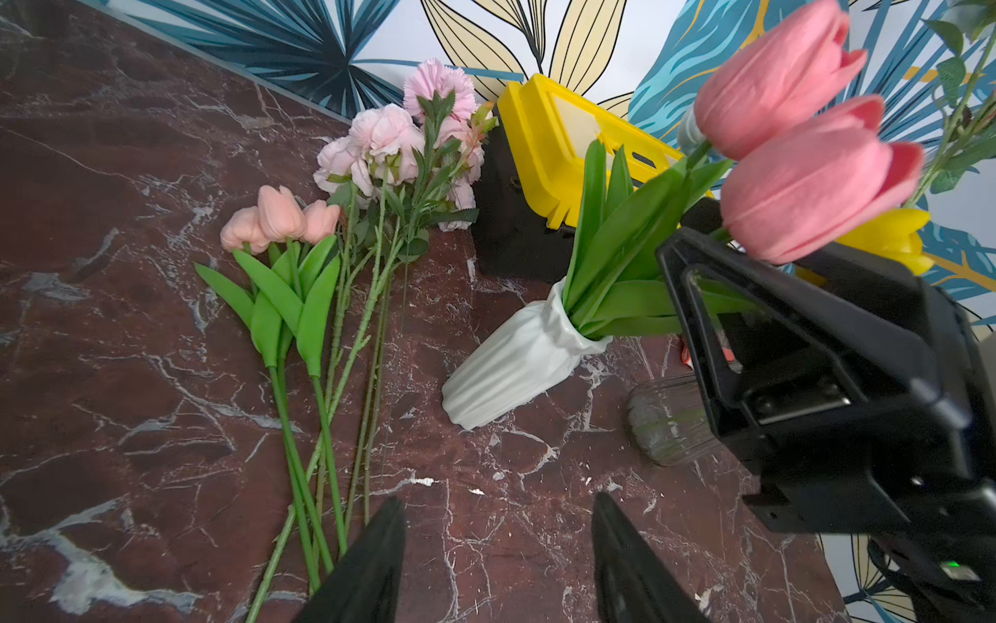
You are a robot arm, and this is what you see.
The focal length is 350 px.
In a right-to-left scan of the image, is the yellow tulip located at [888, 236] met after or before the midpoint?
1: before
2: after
1

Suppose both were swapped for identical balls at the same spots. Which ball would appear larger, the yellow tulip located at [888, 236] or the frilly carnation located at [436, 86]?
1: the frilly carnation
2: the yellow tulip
2

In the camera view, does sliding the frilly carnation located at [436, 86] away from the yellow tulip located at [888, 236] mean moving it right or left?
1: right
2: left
2

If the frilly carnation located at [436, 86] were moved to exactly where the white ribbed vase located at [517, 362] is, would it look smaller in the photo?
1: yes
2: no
2

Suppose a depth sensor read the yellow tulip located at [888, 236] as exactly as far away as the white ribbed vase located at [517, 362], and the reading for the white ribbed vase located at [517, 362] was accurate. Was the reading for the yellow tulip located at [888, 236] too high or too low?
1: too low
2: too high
2

